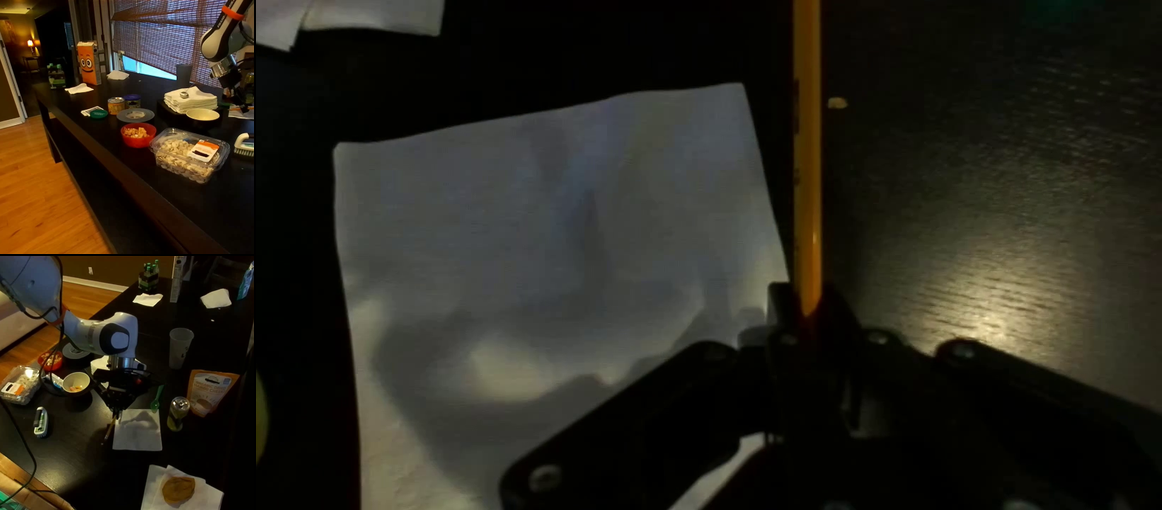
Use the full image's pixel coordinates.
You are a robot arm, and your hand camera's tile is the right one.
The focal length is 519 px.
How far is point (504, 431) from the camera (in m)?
0.184
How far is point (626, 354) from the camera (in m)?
0.191
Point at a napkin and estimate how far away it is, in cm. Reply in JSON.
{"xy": [561, 218], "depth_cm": 20.3}
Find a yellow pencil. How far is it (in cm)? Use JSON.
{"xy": [807, 177], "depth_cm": 15.0}
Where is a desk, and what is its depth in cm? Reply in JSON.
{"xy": [1000, 185], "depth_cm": 20.6}
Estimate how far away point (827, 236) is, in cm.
20.2
